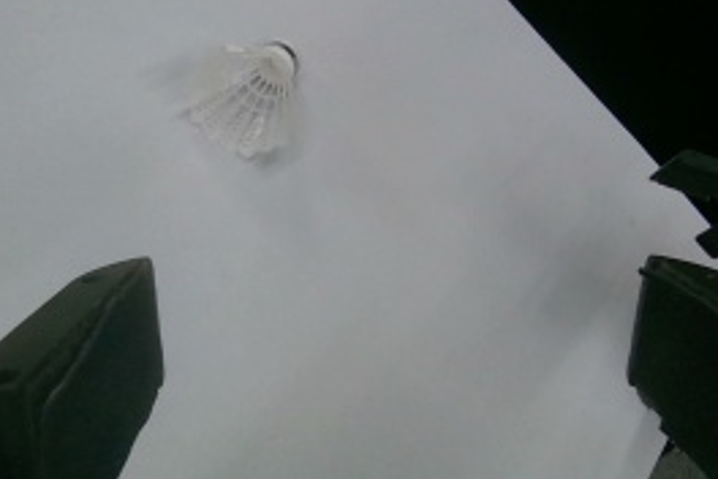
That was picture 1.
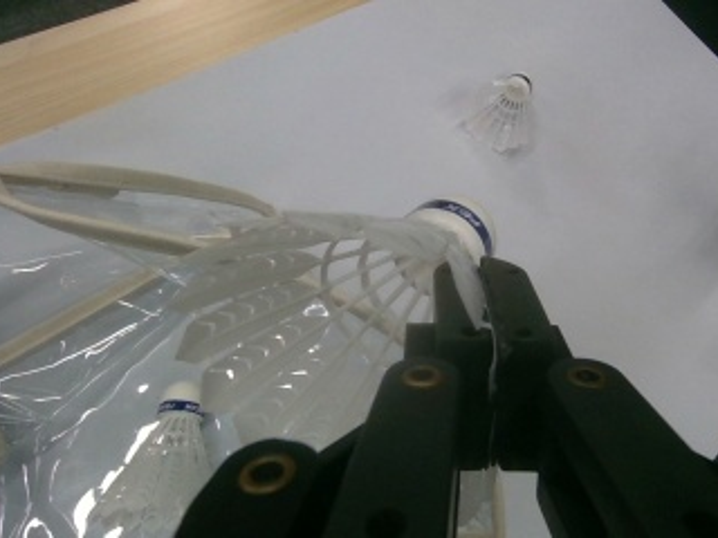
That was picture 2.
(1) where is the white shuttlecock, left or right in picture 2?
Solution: right
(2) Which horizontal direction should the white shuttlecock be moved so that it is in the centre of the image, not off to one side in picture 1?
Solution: right
